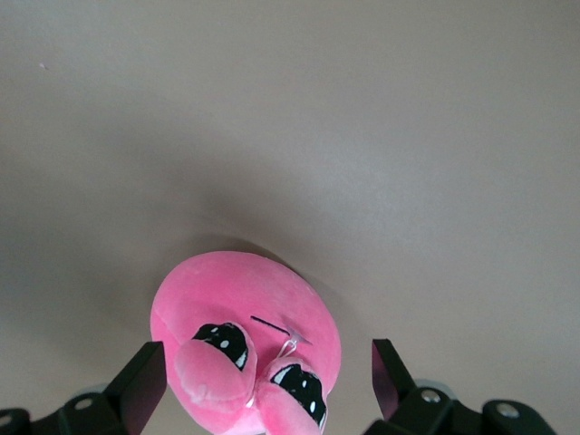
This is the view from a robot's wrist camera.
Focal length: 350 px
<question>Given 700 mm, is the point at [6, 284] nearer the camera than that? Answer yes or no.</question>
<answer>yes</answer>
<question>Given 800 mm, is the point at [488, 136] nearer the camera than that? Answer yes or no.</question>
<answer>yes</answer>
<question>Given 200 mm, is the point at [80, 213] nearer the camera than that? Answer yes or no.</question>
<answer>no</answer>
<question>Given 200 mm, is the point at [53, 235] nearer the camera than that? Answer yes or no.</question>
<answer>no</answer>
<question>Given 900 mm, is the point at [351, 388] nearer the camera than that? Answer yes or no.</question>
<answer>yes</answer>
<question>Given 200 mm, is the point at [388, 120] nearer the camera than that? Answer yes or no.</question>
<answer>no</answer>
